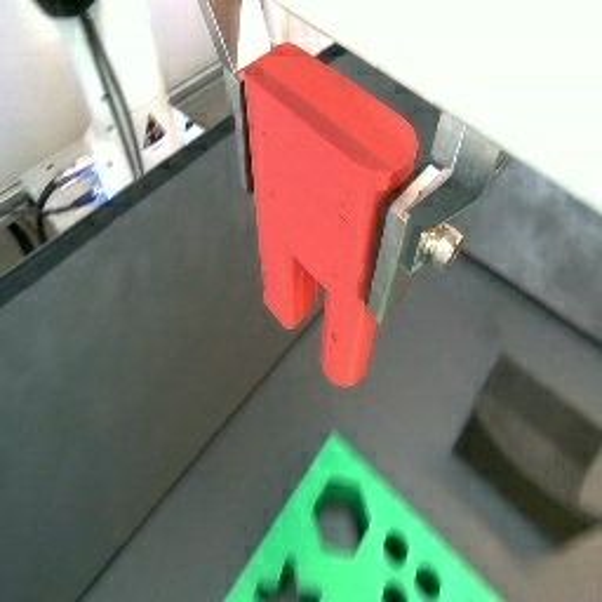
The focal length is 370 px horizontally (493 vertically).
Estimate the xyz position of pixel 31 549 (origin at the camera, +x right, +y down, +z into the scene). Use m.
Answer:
(-0.239, 0.168, 0.333)

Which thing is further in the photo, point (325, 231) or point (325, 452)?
point (325, 452)

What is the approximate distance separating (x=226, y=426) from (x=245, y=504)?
73 millimetres

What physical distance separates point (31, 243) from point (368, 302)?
683 mm

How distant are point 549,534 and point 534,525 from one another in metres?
0.012

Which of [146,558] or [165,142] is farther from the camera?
[165,142]

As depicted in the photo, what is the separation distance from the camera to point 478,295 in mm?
526

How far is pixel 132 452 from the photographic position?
1.249 ft

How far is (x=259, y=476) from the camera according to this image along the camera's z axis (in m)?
0.410

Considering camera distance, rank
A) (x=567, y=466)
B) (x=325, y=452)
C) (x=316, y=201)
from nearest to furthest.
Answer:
(x=316, y=201) → (x=325, y=452) → (x=567, y=466)

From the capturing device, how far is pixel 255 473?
0.412 m

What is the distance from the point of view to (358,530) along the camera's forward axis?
377 mm

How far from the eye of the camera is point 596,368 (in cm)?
46.4

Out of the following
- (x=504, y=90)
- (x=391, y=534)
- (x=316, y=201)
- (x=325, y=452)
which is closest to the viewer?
(x=504, y=90)

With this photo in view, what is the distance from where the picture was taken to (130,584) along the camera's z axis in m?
0.362

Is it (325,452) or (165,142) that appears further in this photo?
(165,142)

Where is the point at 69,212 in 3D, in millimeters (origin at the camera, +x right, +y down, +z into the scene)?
(-350, -107, 570)

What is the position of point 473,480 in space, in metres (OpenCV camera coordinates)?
(0.198, 0.146, 0.402)

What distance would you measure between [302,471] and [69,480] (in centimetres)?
23.4

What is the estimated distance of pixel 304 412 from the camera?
0.447 metres

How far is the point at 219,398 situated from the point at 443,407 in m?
0.269

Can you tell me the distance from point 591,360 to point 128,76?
0.659m

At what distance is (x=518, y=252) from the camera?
0.520 meters
